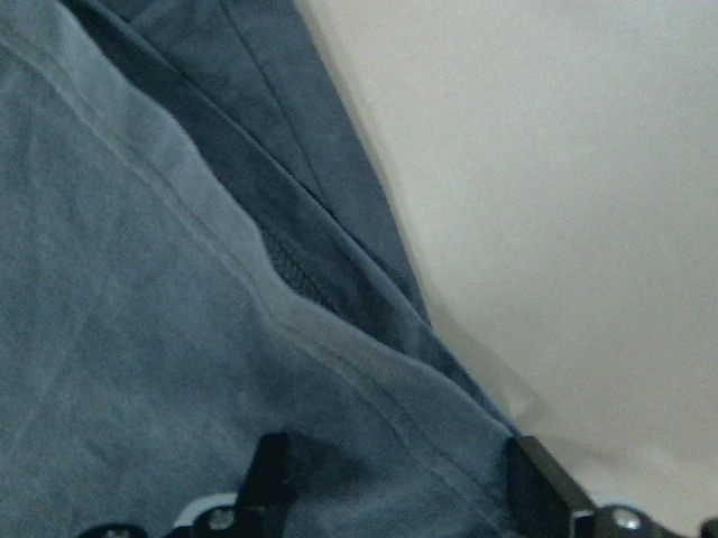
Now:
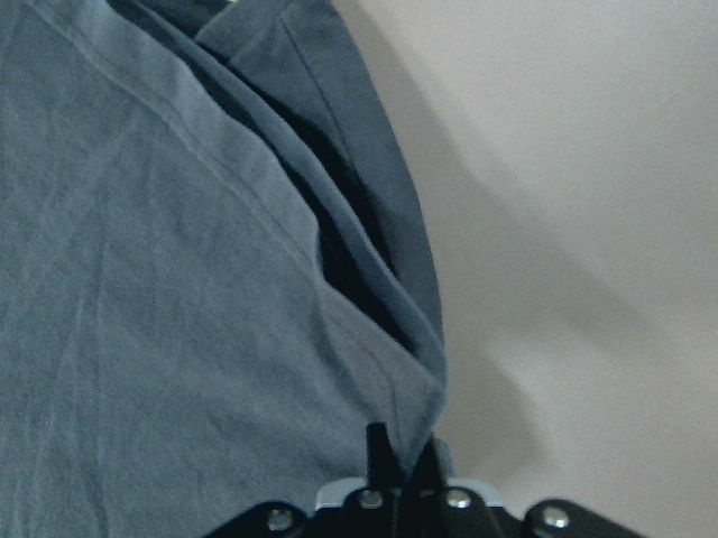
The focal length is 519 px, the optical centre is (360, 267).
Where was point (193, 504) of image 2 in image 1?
out of view
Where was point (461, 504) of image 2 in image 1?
on the gripper
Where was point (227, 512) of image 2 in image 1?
out of view
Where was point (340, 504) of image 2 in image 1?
on the gripper
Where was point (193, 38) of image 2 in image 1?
out of view
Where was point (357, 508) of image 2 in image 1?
on the gripper
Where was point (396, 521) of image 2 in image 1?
out of view
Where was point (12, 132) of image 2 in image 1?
out of view
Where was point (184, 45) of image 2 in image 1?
out of view
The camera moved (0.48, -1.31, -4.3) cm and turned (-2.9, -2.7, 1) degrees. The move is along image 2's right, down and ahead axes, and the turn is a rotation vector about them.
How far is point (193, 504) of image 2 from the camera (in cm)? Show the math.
Same point in image 1: out of view, so can't triangulate
Estimated depth ≈ 19.5 cm
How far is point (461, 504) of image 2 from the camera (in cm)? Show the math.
Same point in image 1: it moves with the camera, so can't triangulate
Estimated depth ≈ 10.6 cm
